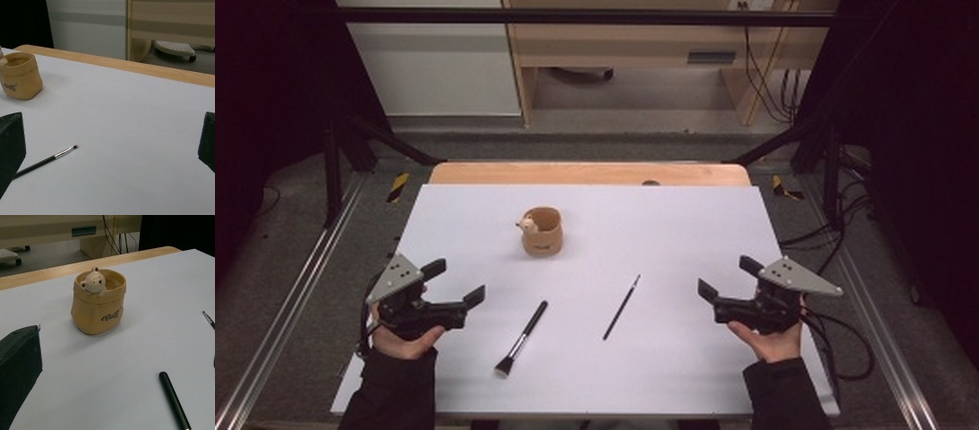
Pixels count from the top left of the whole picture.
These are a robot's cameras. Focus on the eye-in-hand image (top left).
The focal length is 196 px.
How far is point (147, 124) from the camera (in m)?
0.32
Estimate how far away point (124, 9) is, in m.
1.37
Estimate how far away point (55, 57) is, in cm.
56.7
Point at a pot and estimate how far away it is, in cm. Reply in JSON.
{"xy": [20, 75], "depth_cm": 36.8}
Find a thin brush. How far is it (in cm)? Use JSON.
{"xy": [46, 161], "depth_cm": 27.0}
